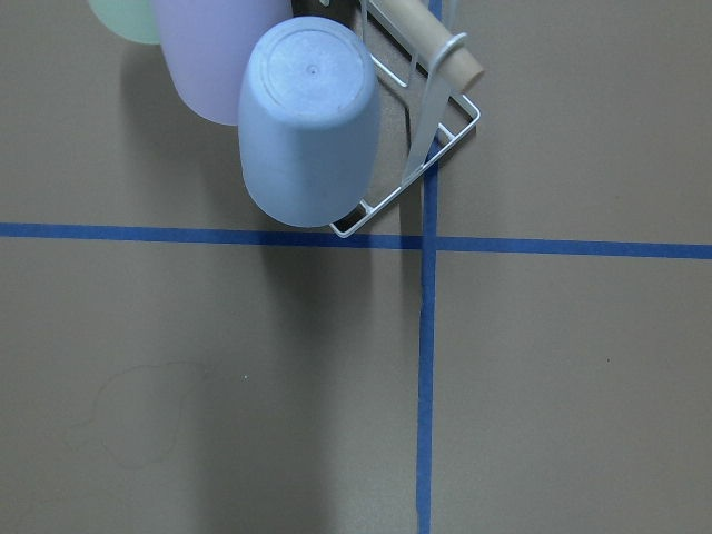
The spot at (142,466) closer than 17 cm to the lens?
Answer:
No.
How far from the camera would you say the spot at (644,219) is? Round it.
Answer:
37 cm.
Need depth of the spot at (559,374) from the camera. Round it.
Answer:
36 cm.
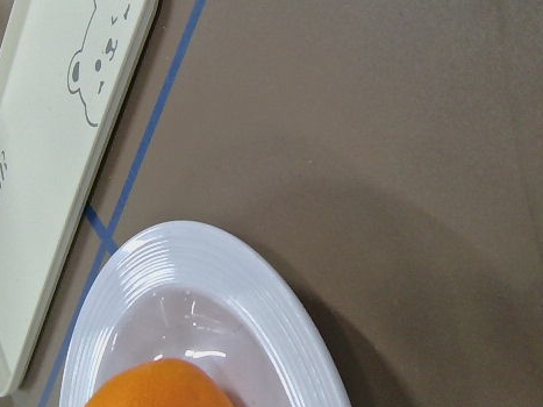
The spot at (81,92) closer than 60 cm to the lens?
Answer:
Yes.
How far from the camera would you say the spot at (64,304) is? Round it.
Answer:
42 cm.
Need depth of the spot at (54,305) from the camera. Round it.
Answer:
43 cm.
